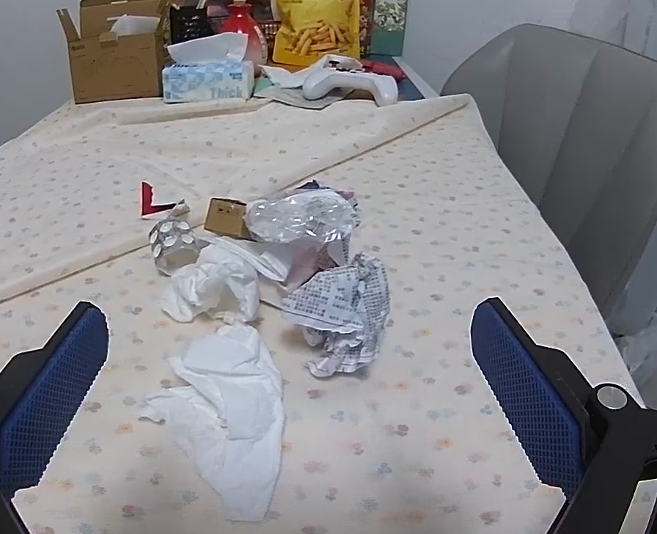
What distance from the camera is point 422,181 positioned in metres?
0.483

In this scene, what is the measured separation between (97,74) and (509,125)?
73.5cm

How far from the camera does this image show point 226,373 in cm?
24.1

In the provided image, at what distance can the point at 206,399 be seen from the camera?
0.756 ft

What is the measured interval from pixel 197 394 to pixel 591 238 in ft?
2.075

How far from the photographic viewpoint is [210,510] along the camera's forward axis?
199 millimetres

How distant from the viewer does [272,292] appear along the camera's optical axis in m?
0.328

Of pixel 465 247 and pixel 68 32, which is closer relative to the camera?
pixel 465 247

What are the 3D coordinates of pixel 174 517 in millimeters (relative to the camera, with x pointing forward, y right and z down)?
(193, -72, 130)

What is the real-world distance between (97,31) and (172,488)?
29.95 inches

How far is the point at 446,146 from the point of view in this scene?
22.47 inches

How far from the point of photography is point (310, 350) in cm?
29.3

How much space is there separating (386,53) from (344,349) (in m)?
0.950

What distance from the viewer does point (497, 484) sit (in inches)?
8.50

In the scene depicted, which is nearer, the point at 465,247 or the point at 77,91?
the point at 465,247

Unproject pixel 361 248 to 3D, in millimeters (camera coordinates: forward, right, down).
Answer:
(382, 28, -16)

